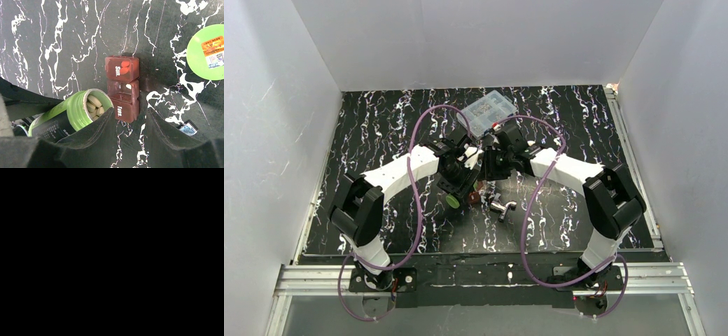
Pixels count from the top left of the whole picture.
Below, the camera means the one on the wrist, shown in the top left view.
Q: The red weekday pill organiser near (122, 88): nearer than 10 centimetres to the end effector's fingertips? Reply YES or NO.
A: YES
